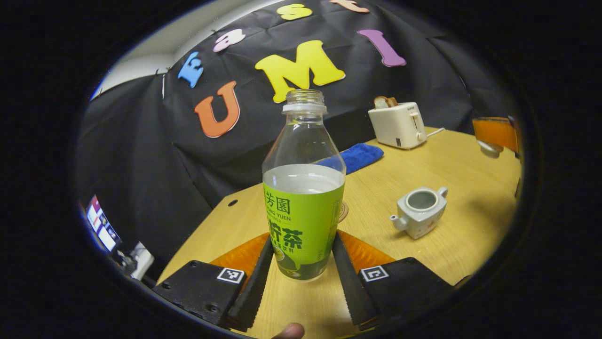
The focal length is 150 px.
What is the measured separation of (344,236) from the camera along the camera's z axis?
0.405 ft

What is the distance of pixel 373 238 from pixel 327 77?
64.1 centimetres

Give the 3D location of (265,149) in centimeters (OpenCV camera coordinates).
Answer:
(-16.5, -12.4, 65.6)

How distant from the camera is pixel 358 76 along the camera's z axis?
18.95 inches

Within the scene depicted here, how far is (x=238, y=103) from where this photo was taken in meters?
0.598

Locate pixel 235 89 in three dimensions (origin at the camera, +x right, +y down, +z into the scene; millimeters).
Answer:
(-320, -464, 575)

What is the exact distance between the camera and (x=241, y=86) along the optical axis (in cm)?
56.7

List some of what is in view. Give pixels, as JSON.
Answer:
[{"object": "worktop", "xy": [451, 235]}, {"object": "water bottle", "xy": [303, 212]}]

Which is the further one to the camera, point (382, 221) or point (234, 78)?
point (234, 78)

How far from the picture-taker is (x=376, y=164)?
415 mm

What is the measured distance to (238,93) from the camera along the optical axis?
1.907 ft

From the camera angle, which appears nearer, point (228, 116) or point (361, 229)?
point (361, 229)

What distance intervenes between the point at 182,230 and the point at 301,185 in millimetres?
919

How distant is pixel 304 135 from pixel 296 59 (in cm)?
65.9

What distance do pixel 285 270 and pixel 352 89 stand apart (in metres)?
0.675

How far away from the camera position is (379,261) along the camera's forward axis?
7.8 cm

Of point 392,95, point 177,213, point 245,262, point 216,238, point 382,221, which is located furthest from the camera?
point 177,213

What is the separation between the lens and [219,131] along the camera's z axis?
0.653m
